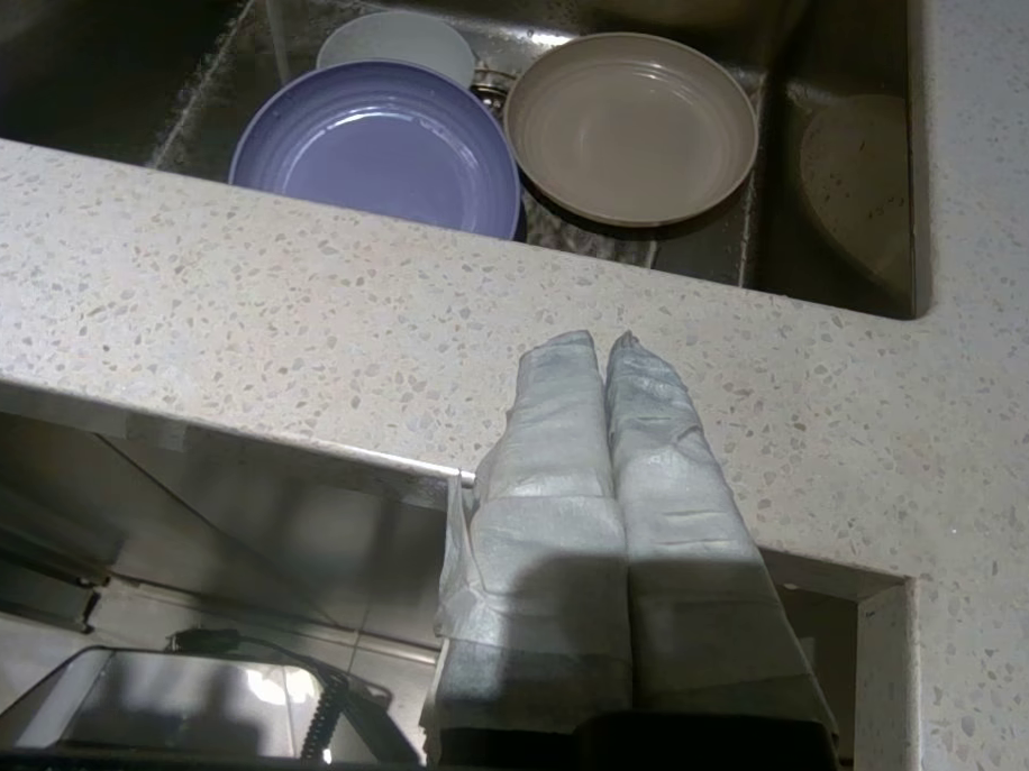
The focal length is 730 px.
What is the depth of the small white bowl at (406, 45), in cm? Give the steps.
True size ≈ 12.0 cm
Edge pixels: (330, 35), (473, 54)
Apparent size = √((473 - 330)² + (54 - 35)²) = 144 px
Distance from the camera = focal length × true size / apparent size = 730 × 12.0 / 144 = 60.8 cm
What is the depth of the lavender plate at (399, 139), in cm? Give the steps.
True size ≈ 17.6 cm
Edge pixels: (257, 112), (513, 162)
Apparent size = √((513 - 257)² + (162 - 112)²) = 261 px
Distance from the camera = focal length × true size / apparent size = 730 × 17.6 / 261 = 49.2 cm
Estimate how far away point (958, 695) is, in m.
0.216
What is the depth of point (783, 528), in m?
0.236
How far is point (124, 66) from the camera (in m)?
0.513
